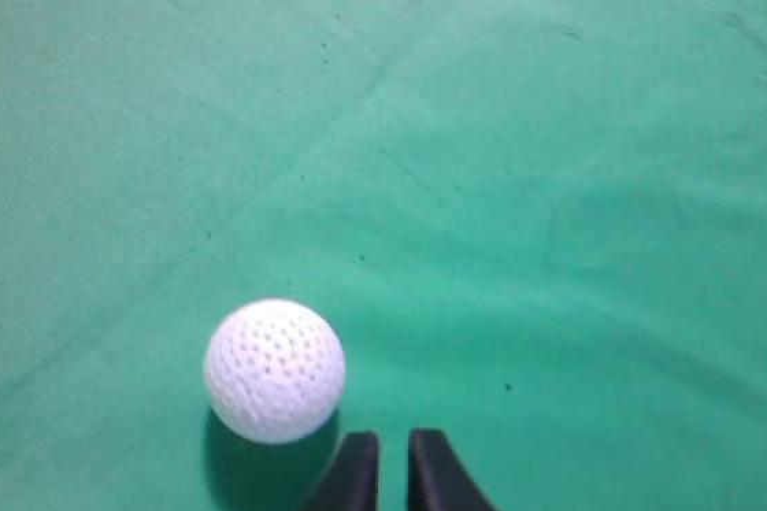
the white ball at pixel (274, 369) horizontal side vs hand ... left
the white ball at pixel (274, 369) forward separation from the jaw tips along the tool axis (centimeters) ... 5
